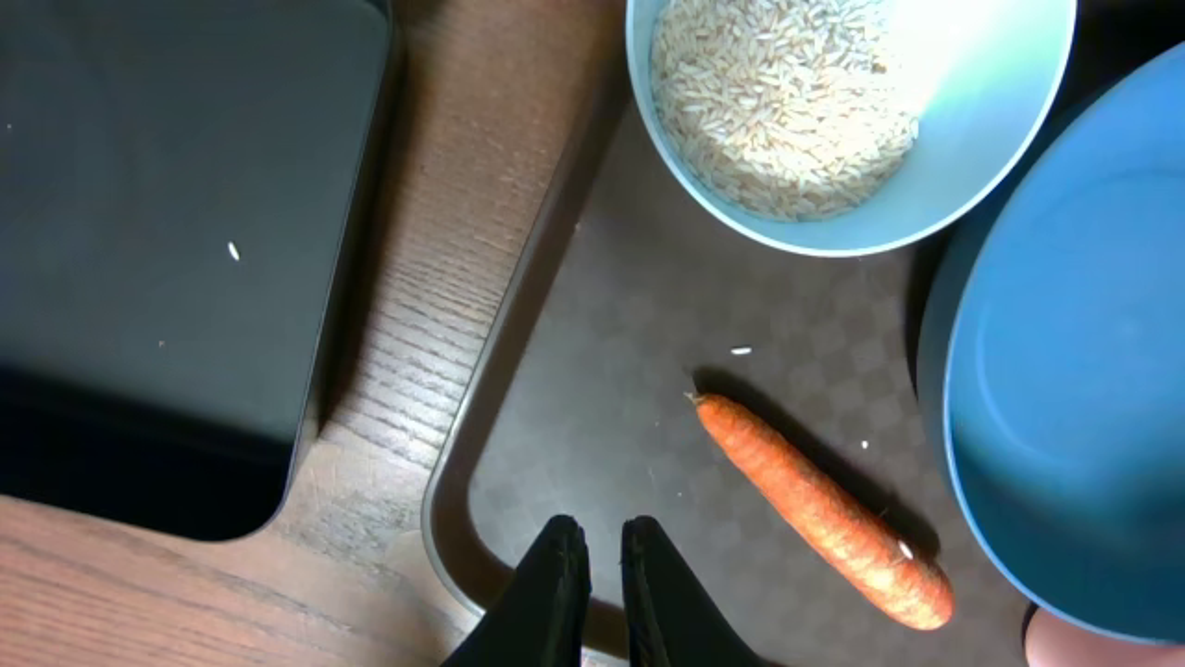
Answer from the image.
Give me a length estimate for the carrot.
About 12.3 centimeters

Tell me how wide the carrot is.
About 2.2 centimeters

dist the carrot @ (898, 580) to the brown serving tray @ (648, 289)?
About 14.0 centimeters

